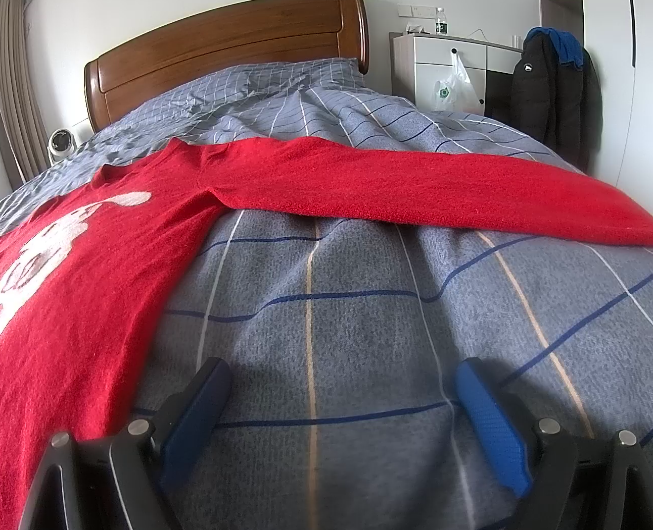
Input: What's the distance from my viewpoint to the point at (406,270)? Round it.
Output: I'd say 0.13 meters.
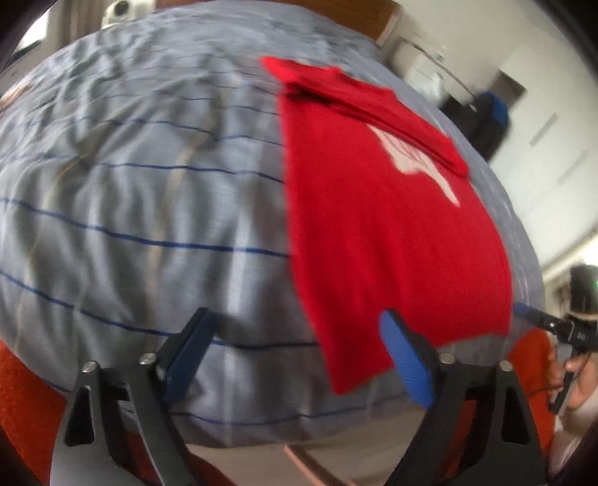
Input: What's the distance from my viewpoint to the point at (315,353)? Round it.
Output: I'd say 0.12 meters.
